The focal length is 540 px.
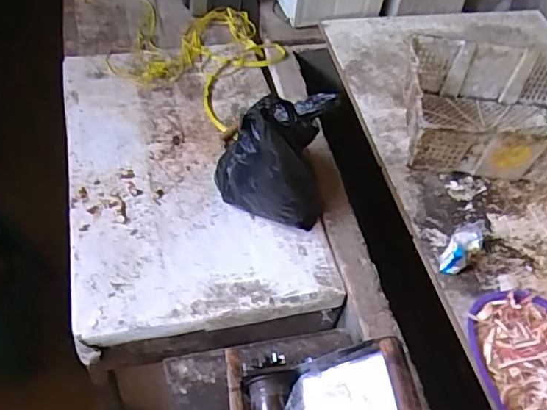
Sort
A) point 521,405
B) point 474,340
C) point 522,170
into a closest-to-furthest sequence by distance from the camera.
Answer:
point 521,405, point 474,340, point 522,170

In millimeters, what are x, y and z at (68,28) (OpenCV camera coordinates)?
(-593, -509, 1549)

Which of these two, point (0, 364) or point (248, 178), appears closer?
point (248, 178)

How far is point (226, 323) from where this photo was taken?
106.2cm

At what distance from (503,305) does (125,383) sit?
1.009m

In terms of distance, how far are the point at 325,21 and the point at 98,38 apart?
698 millimetres

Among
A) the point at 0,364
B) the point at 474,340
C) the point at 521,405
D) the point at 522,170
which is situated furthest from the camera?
the point at 0,364

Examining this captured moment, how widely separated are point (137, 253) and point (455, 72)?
963 mm

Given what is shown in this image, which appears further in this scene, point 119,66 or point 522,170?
point 119,66

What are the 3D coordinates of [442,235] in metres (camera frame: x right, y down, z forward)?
(0.375, 0.068, 1.195)

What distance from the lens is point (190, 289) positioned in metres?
1.074

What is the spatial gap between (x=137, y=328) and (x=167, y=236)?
0.708 feet

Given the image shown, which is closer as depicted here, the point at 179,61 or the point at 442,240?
the point at 442,240

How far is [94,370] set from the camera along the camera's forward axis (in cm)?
113.6

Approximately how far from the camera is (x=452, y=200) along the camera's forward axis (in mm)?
1263

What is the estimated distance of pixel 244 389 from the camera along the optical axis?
2.368 ft

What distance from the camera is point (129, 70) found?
1521mm

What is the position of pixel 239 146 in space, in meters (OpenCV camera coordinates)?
(-0.073, -0.124, 1.141)

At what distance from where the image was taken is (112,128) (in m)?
1.335

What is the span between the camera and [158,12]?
5.614 ft

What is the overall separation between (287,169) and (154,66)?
620 mm

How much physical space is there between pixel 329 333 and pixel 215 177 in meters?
0.455

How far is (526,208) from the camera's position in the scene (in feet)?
4.156
